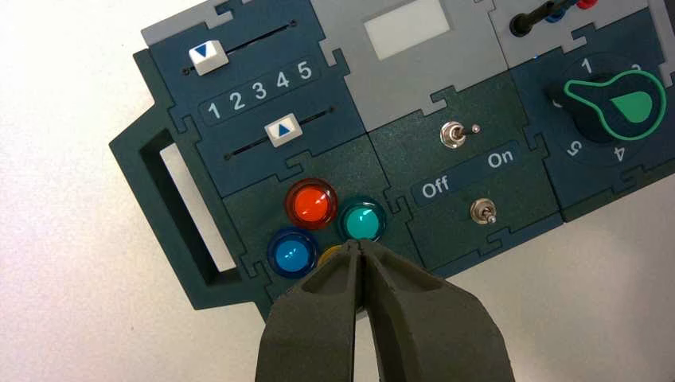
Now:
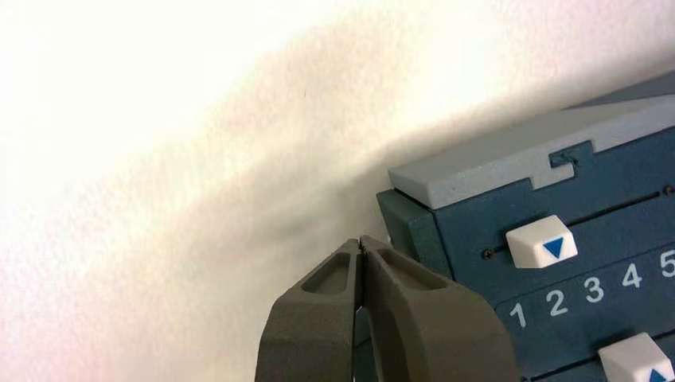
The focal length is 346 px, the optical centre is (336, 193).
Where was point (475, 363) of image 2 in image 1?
on the gripper
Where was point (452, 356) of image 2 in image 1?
on the gripper
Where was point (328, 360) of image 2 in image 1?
on the gripper
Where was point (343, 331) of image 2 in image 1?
on the gripper
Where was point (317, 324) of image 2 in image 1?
on the gripper
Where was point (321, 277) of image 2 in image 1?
on the gripper
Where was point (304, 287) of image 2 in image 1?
on the gripper
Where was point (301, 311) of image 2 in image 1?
on the gripper
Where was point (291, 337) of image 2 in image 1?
on the gripper
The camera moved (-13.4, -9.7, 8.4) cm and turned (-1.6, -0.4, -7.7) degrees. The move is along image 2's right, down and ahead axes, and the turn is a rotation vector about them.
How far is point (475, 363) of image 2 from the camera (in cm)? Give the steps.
Match in image 1: it moves with the camera, so can't triangulate
Estimated depth: about 6.9 cm
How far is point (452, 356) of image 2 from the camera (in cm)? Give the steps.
Match in image 1: it moves with the camera, so can't triangulate
Estimated depth: about 6.9 cm
